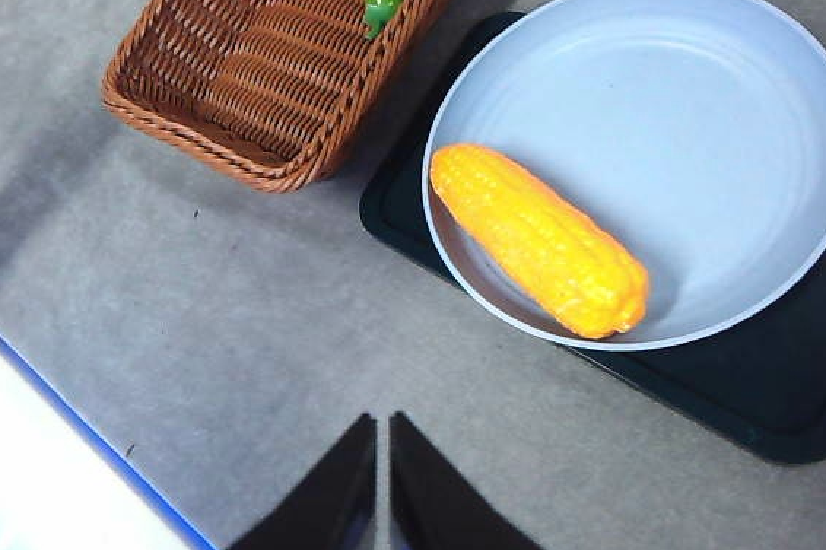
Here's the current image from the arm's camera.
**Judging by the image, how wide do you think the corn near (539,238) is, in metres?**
0.046 metres

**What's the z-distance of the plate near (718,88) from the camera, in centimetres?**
33.8 centimetres

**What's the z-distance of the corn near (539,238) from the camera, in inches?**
12.1 inches

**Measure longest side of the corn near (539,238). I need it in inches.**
5.1 inches

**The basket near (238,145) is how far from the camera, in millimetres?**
410 millimetres

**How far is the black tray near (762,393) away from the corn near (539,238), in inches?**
4.6 inches

